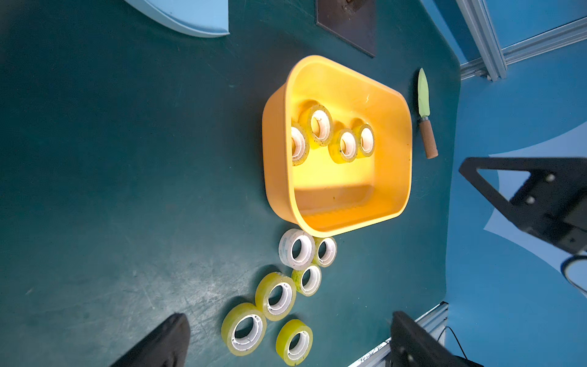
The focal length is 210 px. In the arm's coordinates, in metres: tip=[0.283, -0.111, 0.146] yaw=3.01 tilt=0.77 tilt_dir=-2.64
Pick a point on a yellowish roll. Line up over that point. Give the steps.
Yellowish roll: pixel (308, 288)
Spot straight below the gripper: (206, 246)
Offset right in the picture: about 0.125 m
Offset up in the picture: about -0.071 m
Picture right, in the arm's axes = (cos(yaw), sin(yaw)) = (cos(3.01), sin(3.01)) = (-0.991, 0.131)
Picture up, in the arm's axes = (-sin(yaw), cos(yaw)) = (-0.131, -0.991)
Move = offset right * picture right + offset up * picture up = 0.125 * (-0.991, 0.131) + (-0.071) * (-0.131, -0.991) = (-0.115, 0.087) m
New position = tip + move = (0.283, -0.111) + (-0.115, 0.087) = (0.168, -0.024) m
Length of the move = sqrt((-0.115)^2 + 0.087^2) = 0.144 m
Already lined up (within 0.02 m)? 0.144 >= 0.02, so no
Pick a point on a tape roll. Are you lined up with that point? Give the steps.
Tape roll: pixel (241, 346)
Spot straight below the gripper: (206, 246)
Offset right in the picture: about 0.029 m
Offset up in the picture: about -0.100 m
Picture right, in the arm's axes = (cos(yaw), sin(yaw)) = (cos(3.01), sin(3.01)) = (-0.991, 0.131)
Picture up, in the arm's axes = (-sin(yaw), cos(yaw)) = (-0.131, -0.991)
Move = offset right * picture right + offset up * picture up = 0.029 * (-0.991, 0.131) + (-0.100) * (-0.131, -0.991) = (-0.016, 0.103) m
New position = tip + move = (0.283, -0.111) + (-0.016, 0.103) = (0.267, -0.008) m
Length of the move = sqrt((-0.016)^2 + 0.103^2) = 0.104 m
Lined up (within 0.02 m)? 0.104 >= 0.02, so no
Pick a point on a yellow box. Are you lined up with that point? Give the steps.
Yellow box: pixel (333, 198)
Spot straight below the gripper: (206, 246)
Offset right in the picture: about 0.181 m
Offset up in the picture: about 0.038 m
Picture right, in the arm's axes = (cos(yaw), sin(yaw)) = (cos(3.01), sin(3.01)) = (-0.991, 0.131)
Picture up, in the arm's axes = (-sin(yaw), cos(yaw)) = (-0.131, -0.991)
Move = offset right * picture right + offset up * picture up = 0.181 * (-0.991, 0.131) + 0.038 * (-0.131, -0.991) = (-0.184, -0.014) m
New position = tip + move = (0.283, -0.111) + (-0.184, -0.014) = (0.099, -0.125) m
Length of the move = sqrt((-0.184)^2 + (-0.014)^2) = 0.185 m
Lined up (within 0.02 m)? 0.185 >= 0.02, so no
